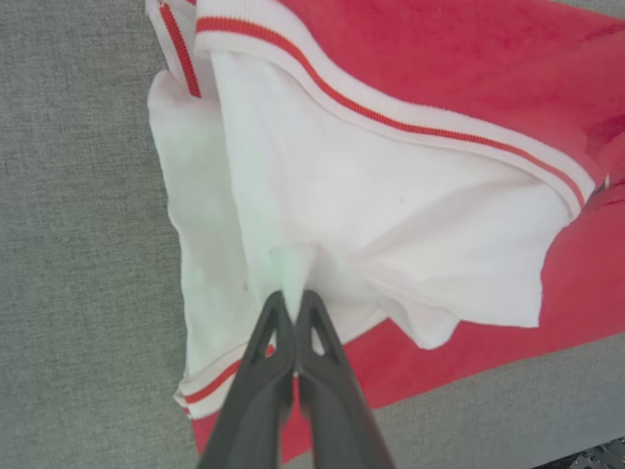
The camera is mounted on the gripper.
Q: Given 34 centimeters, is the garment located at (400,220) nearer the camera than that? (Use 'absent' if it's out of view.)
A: Yes
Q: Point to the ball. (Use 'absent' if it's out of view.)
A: absent
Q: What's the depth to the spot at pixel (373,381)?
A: 18.1 centimeters
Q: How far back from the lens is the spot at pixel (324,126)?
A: 13.5 centimeters
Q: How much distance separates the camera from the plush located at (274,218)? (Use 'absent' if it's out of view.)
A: absent
